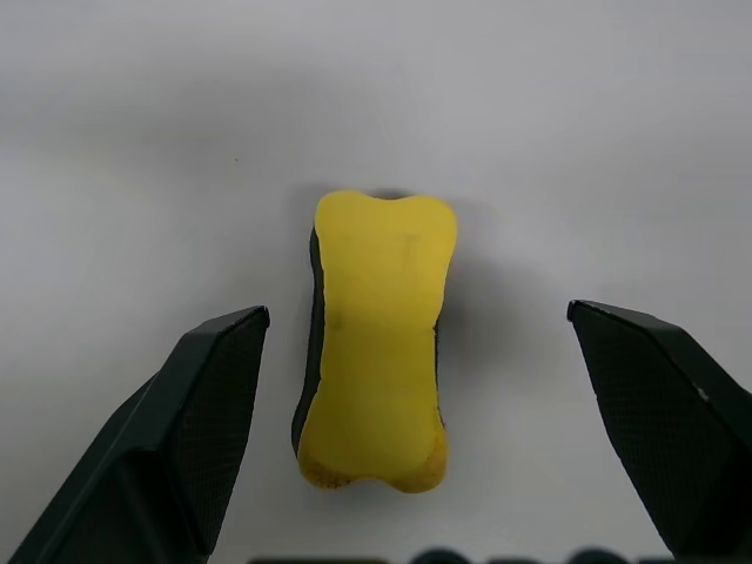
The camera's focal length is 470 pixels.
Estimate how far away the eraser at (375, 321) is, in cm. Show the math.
Real size ≈ 7.0 cm
Edge pixels: (367, 480), (383, 198)
Size in the image = √((383 - 367)² + (480 - 198)²) = 282 px
Distance = focal length × real size / size in the image = 470 × 7.0 / 282 = 11.7 cm
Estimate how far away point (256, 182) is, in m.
0.14
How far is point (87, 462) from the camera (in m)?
0.06
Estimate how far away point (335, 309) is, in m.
0.12
